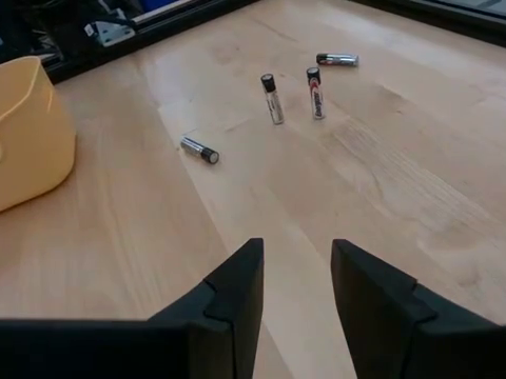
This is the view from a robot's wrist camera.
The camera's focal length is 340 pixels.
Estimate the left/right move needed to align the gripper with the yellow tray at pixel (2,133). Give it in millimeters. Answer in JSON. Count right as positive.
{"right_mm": -209}
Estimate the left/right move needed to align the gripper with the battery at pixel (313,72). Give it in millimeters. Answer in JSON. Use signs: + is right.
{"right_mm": 24}
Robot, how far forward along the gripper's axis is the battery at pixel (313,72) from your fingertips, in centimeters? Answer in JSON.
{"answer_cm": 18.0}
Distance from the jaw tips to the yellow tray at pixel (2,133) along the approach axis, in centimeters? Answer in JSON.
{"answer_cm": 15.4}
